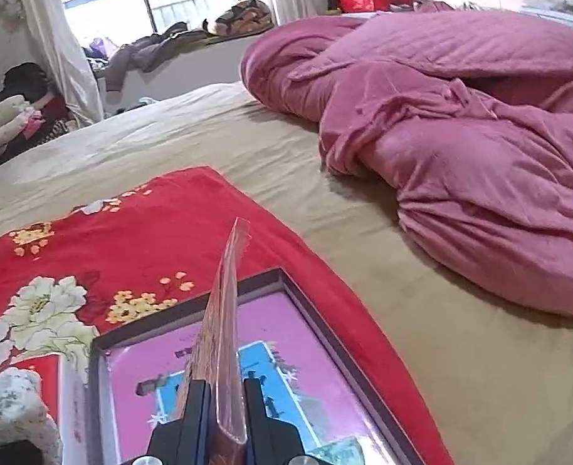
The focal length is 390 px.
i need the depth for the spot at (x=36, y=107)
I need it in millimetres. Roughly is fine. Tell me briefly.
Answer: The camera is 1920 millimetres from the spot at (x=36, y=107).
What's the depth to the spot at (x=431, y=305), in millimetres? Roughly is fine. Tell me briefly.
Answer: The spot at (x=431, y=305) sits about 382 millimetres away.
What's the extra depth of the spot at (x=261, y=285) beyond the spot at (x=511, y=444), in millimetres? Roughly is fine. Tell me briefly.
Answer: 178 millimetres more distance.
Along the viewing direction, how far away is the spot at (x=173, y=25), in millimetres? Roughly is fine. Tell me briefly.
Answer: Around 2787 millimetres.
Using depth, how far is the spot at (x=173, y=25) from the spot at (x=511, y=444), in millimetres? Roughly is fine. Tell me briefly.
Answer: Around 3359 millimetres.
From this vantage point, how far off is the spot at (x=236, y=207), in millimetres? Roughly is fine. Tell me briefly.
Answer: Looks like 614 millimetres.
